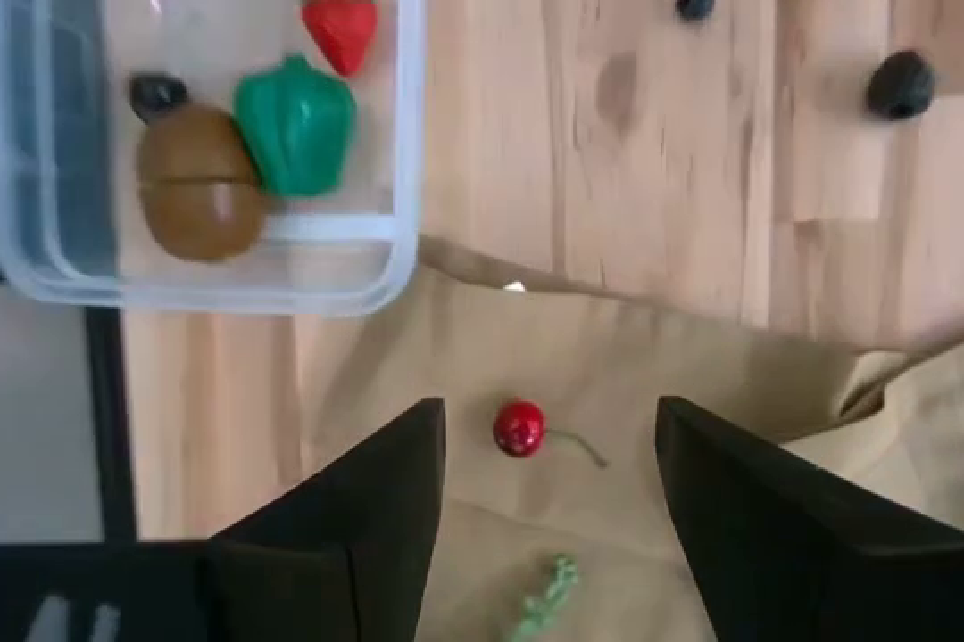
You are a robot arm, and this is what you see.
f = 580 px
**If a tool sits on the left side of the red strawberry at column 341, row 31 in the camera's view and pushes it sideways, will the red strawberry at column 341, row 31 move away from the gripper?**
no

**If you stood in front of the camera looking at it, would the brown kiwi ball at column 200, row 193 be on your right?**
yes

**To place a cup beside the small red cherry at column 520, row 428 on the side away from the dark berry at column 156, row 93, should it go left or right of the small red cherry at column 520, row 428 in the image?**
right

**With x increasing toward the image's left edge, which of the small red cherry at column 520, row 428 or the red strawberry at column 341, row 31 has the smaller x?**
the small red cherry

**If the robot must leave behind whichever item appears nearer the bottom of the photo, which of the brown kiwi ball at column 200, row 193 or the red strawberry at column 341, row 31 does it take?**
the red strawberry

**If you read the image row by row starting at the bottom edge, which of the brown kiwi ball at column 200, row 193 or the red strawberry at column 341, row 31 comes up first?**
the brown kiwi ball

